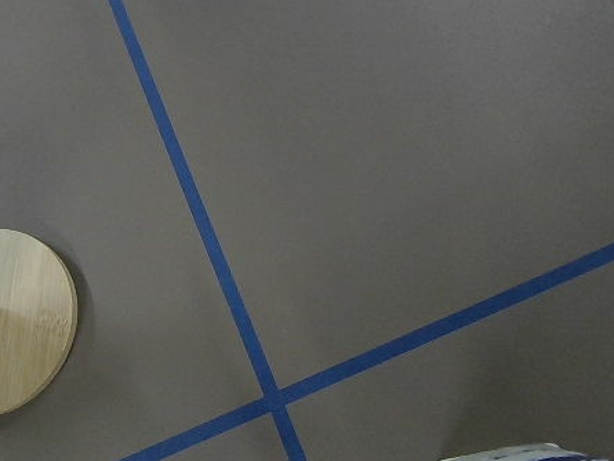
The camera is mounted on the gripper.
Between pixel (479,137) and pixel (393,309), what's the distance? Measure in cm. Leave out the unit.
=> 13.5
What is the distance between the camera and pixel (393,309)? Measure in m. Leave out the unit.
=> 0.423
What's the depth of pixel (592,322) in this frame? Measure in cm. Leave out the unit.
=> 41.4
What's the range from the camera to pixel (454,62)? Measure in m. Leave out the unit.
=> 0.467
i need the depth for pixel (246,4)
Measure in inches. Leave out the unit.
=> 19.4
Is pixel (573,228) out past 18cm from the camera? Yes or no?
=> Yes
